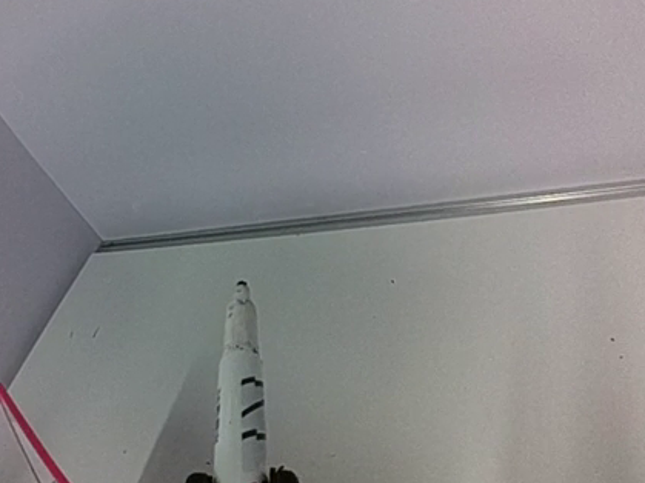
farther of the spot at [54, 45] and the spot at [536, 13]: The spot at [54, 45]
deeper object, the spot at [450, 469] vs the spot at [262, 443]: The spot at [450, 469]
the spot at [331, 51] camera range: 60 cm
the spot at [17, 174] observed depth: 88 cm
